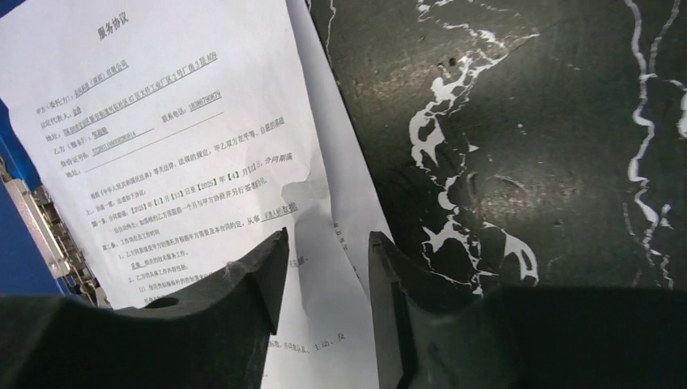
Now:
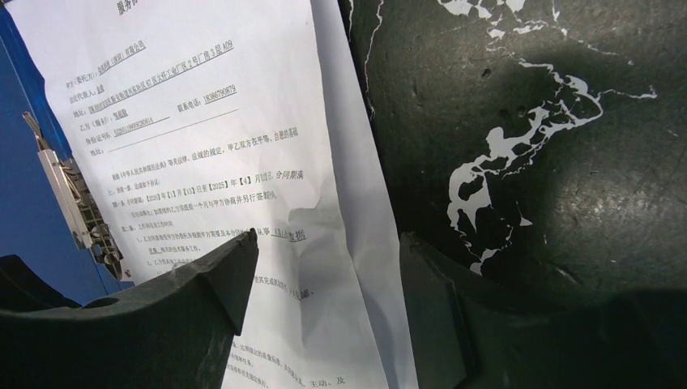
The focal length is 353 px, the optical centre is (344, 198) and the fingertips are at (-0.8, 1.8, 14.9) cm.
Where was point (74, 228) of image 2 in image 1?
[47, 257]
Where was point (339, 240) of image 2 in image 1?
[325, 208]
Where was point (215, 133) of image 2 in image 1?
[202, 136]
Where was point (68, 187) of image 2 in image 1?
[40, 215]
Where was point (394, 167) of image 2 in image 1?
[364, 128]
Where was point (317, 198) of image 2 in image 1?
[307, 172]
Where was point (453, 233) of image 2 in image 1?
[420, 171]
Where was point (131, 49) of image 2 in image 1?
[113, 69]
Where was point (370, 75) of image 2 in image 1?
[332, 55]
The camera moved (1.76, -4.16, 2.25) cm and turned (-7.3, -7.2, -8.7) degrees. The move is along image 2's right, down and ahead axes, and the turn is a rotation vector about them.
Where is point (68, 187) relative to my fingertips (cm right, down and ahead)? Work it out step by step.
Match in image 1: (40, 215)
Lens distortion: small
Without the rotation = (40, 215) rotated by (7.3, 7.2, 8.7) degrees = (112, 131)
Disparity in y = 131 - 187 = -56 px
Pixels from centre = 131 - 198 = -67 px
Depth = (focal length * move down - pixels from centre * move ahead) / disparity = (353 * (-4.16) - (-67) * 2.25) / (-56) = (-1468.48 - (-150.75)) / (-56) = -1317.73 / (-56) = 23.5 cm
Right of the camera ≈ -18.6 cm
Down from the camera ≈ -0.7 cm
Offset = (right, down, depth) - fingertips = (-18.6, -0.7, 23.5) - (-0.8, 1.8, 14.9) = (-17.8, -2.5, 8.6) cm
Between the fingers? no
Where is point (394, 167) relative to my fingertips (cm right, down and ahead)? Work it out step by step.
Match in image 1: (364, 128)
Lens distortion: small
Without the rotation = (364, 128) rotated by (7.3, 7.2, 8.7) degrees = (425, 86)
Disparity in y = 86 - 167 = -81 px
Pixels from centre = 86 - 198 = -112 px
Depth = (focal length * move down - pixels from centre * move ahead) / disparity = (353 * (-4.16) - (-112) * 2.25) / (-81) = (-1468.48 - (-252)) / (-81) = -1216.48 / (-81) = 15.0 cm
Right of the camera = (x - centre x) * depth / focal length = (394 - 344) * 15.0 / 353 = 2.1 cm
Down from the camera = (y - centre y) * depth / focal length = (167 - 198) * 15.0 / 353 = -1.3 cm
Offset = (right, down, depth) - fingertips = (2.1, -1.3, 15.0) - (-0.8, 1.8, 14.9) = (2.9, -3.1, 0.1) cm
Between the fingers? no
